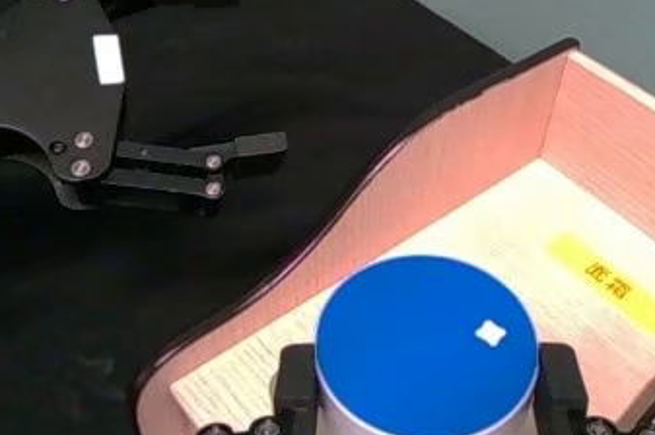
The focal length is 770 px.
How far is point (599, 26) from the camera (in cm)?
45.7
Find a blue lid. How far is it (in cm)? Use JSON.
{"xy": [424, 344], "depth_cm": 15.2}
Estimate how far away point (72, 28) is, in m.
0.26
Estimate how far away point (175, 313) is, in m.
0.34
